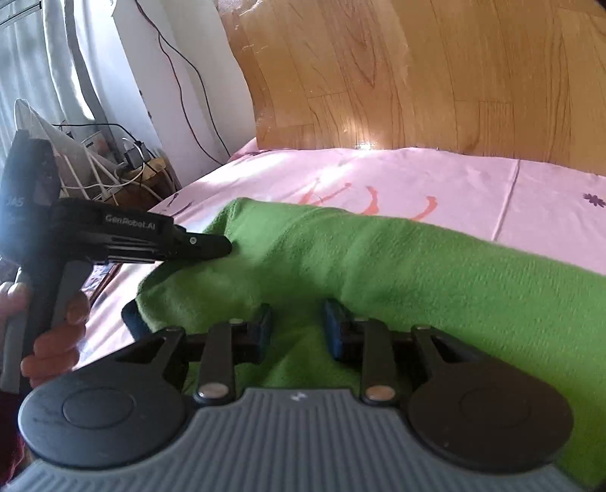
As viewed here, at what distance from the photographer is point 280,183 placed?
17.42 inches

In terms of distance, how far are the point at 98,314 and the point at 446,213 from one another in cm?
42.4

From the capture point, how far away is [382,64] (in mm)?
352

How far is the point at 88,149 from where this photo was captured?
0.52 meters

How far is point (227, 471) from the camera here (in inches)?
1.41

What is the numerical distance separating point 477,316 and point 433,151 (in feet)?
1.22

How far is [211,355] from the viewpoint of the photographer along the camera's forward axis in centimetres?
7.3

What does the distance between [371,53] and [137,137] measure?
65.5cm

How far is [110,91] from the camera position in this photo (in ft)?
2.00

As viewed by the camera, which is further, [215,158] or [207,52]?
[215,158]

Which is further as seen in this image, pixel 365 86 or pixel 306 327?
pixel 365 86

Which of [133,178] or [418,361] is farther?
[133,178]

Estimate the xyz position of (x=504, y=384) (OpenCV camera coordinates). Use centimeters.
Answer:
(5.0, 3.3, 5.2)

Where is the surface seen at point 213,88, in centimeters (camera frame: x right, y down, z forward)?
(-22.6, -40.5, 57.3)

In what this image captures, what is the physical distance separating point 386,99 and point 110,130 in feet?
2.76

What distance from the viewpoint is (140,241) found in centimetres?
15.2

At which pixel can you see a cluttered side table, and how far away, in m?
[125, 167], 0.602 m

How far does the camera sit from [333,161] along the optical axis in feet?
1.55
